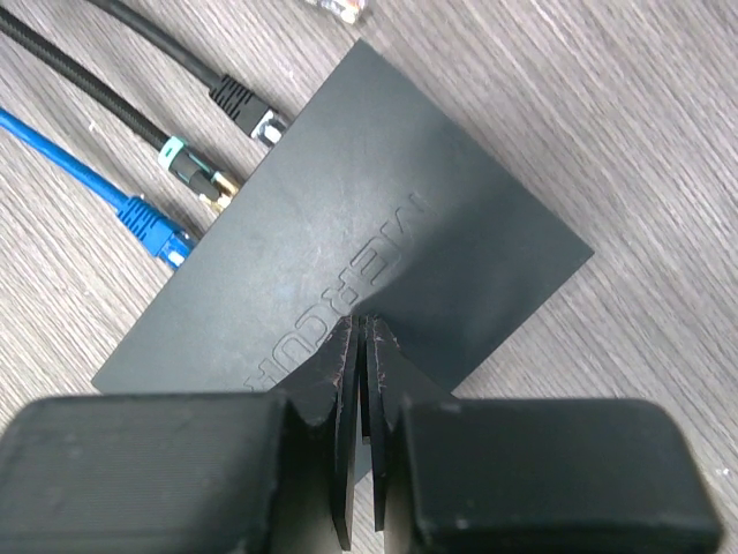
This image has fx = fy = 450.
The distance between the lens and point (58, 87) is 7 in.
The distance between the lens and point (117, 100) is 6 in.
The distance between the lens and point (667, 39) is 6 in.
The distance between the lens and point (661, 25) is 6 in.
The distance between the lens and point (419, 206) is 6 in.
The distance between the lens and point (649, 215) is 6 in.
